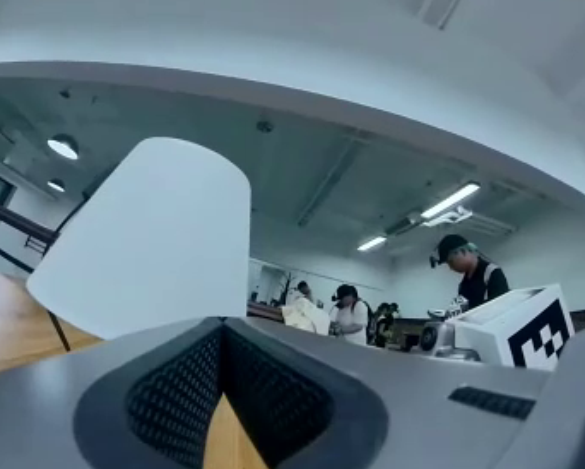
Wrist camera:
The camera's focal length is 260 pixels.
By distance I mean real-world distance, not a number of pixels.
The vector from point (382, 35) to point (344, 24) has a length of 0.3 meters.
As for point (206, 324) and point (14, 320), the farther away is point (14, 320).
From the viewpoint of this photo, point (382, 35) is 1.6 meters away.
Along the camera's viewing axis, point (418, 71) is 1.6 meters out.
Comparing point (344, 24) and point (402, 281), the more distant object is point (402, 281).
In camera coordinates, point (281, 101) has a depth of 1.4 meters.
